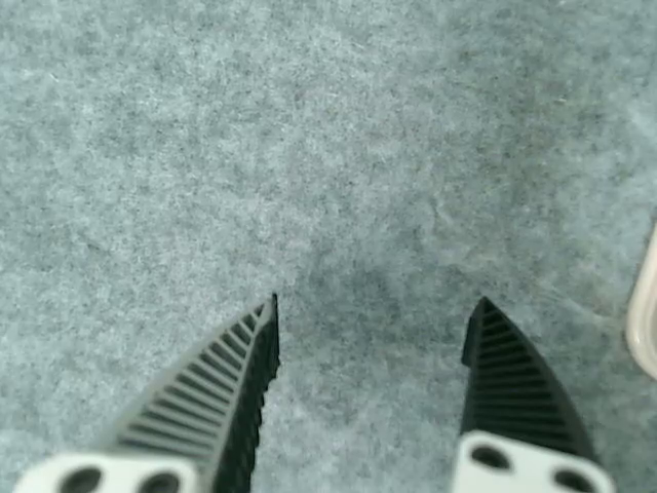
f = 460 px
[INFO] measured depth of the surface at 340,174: 5.8in.
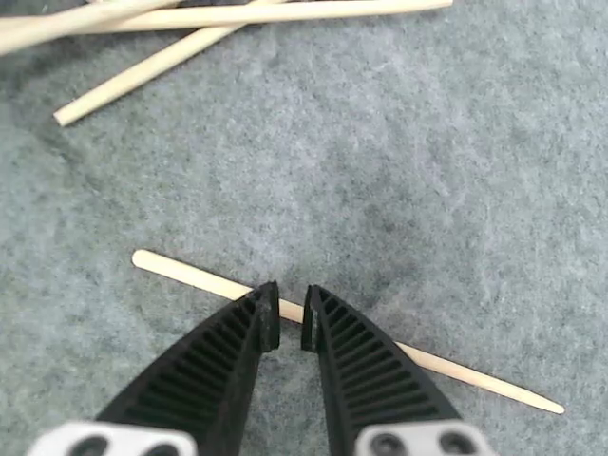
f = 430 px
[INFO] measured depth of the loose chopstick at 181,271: 5.4in.
